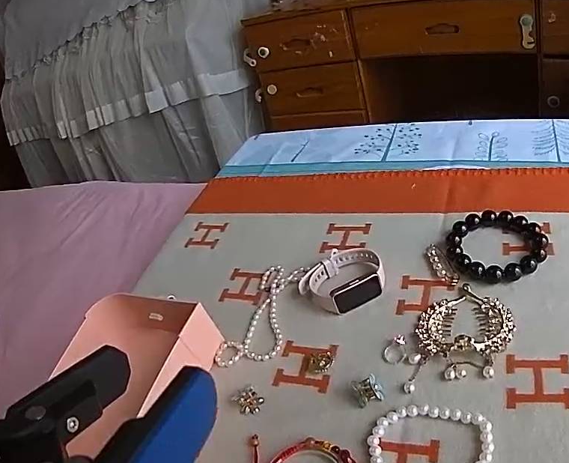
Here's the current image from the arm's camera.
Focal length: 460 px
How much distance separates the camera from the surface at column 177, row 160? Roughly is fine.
Relative to the camera, the surface at column 177, row 160 sits at a depth of 163 centimetres.
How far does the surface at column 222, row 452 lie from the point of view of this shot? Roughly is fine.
In camera coordinates, the surface at column 222, row 452 has a depth of 31 centimetres.
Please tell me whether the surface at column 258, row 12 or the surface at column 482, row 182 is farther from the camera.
Between the surface at column 258, row 12 and the surface at column 482, row 182, the object deeper in the scene is the surface at column 258, row 12.
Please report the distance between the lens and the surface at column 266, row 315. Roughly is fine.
The surface at column 266, row 315 has a depth from the camera of 40 centimetres.
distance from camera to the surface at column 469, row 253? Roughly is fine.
From the look of it, the surface at column 469, row 253 is 38 centimetres from the camera.
